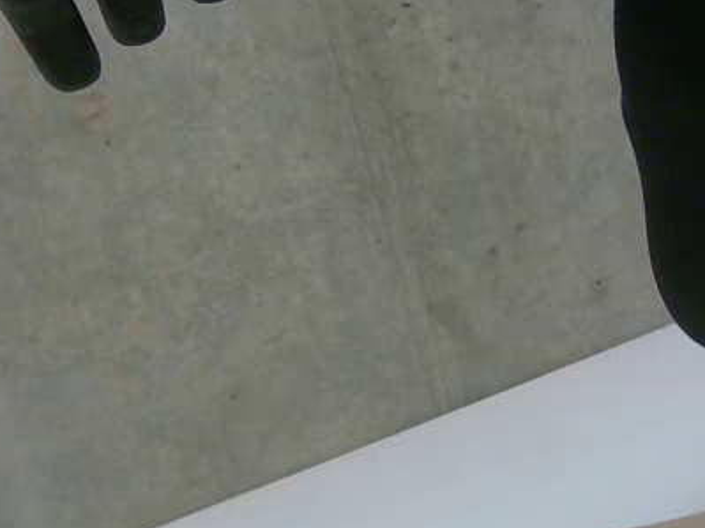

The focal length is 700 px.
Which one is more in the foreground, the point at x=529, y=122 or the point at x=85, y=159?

The point at x=85, y=159 is nearer.

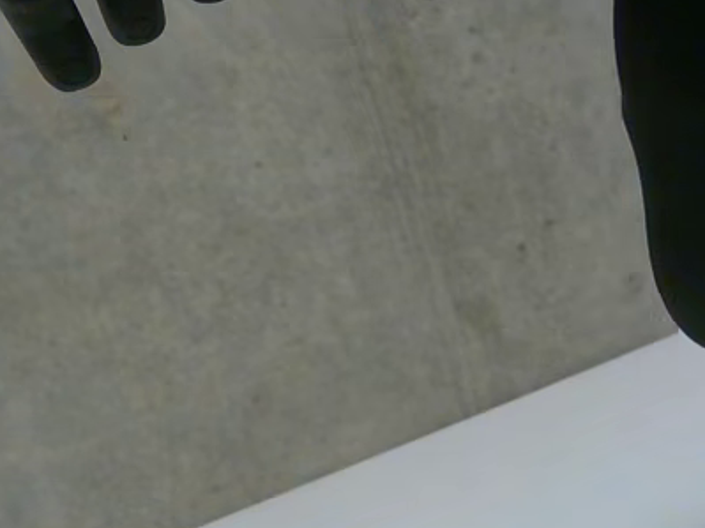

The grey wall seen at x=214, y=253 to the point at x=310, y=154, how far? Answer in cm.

It's about 13 cm.

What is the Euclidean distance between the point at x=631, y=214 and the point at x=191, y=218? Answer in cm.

It comes to 47 cm.

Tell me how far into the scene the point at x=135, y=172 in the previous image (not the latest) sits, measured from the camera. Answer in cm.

65 cm or so.

